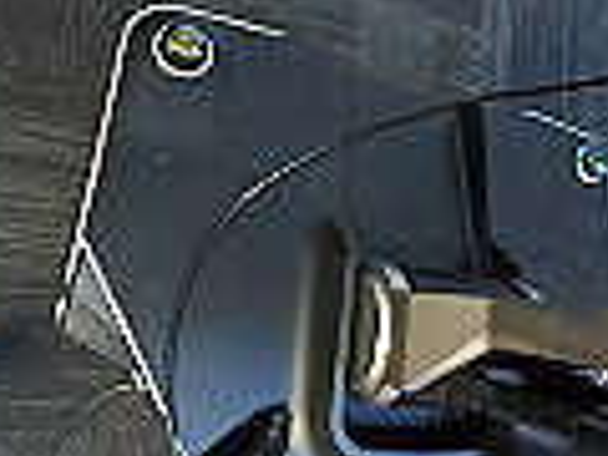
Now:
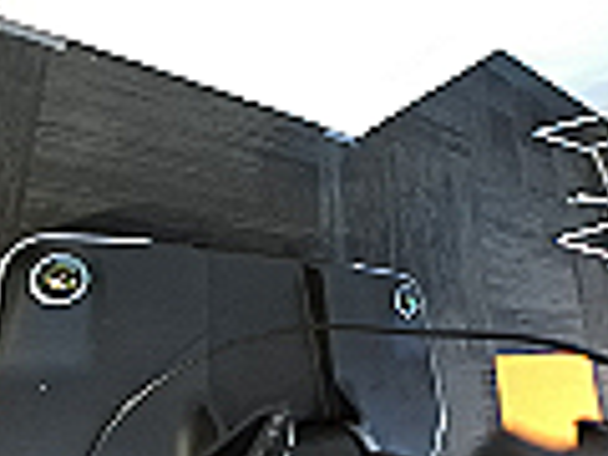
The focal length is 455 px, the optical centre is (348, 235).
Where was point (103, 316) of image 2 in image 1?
[228, 101]
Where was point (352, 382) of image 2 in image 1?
[510, 243]
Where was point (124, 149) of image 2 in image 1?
out of view
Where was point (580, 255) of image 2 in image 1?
out of view
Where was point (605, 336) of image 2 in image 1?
out of view
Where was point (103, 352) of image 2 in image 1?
[226, 138]
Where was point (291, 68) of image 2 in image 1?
out of view
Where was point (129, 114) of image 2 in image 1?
out of view
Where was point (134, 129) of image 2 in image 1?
out of view
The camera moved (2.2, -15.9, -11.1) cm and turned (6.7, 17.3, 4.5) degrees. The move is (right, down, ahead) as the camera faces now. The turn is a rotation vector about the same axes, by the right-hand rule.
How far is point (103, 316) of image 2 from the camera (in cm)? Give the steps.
Same point in image 1: (228, 101)
Lens distortion: small
With the camera's turn undone = (228, 101) rotated by (-6.7, -17.3, -4.5) degrees = (59, 159)
Parallax in y = 159 - 316 = -157 px
Pixels from centre = 159 - 235 = -76 px
Depth = (focal length × move down - pixels from centre × move ahead) / parallax = (455 × (-15.9) - (-76) × (-11.1)) / (-157) = (-7234.5 - 843.6) / (-157) = -8078.1 / (-157) = 51.5 cm
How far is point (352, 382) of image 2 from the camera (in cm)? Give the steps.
Same point in image 1: (510, 243)
Lens distortion: small
With the camera's turn undone = (510, 243) rotated by (-6.7, -17.3, -4.5) degrees = (369, 288)
Parallax in y = 288 - 382 = -94 px
Pixels from centre = 288 - 235 = 53 px
Depth = (focal length × move down - pixels from centre × move ahead) / parallax = (455 × (-15.9) - 53 × (-11.1)) / (-94) = (-7234.5 - (-588.3)) / (-94) = -6646.2 / (-94) = 70.7 cm
